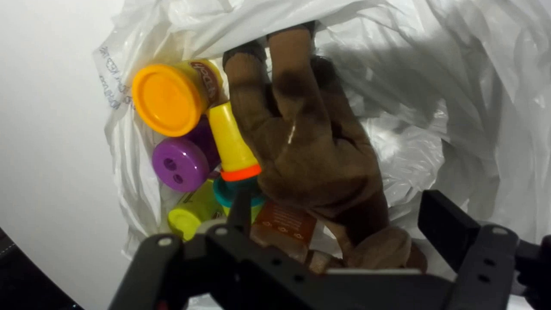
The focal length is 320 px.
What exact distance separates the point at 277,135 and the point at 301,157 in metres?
0.019

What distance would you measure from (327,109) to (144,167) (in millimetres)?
147

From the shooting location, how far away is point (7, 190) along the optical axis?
1.589ft

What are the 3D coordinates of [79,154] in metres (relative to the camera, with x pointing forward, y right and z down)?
(0.378, -0.236, -0.003)

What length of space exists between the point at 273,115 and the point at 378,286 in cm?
12.4

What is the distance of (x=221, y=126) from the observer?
230mm

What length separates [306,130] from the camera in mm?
173

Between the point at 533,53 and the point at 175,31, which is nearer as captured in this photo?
the point at 533,53

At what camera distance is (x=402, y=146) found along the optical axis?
22.9cm

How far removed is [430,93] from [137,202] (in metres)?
0.226

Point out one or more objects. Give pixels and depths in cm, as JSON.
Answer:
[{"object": "open white plastic bag", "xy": [473, 108], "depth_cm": 18.5}, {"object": "brown toy animal", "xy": [310, 159], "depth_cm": 17.5}]

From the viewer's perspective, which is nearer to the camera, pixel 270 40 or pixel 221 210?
pixel 270 40

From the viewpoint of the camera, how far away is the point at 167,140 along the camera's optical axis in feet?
0.770

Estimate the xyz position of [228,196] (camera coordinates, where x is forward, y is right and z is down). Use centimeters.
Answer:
(25.4, -3.9, 3.2)

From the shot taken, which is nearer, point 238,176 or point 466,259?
point 466,259

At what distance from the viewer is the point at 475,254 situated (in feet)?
0.311

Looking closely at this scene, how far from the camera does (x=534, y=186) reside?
0.166 m

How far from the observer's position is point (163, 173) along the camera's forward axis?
0.792 ft
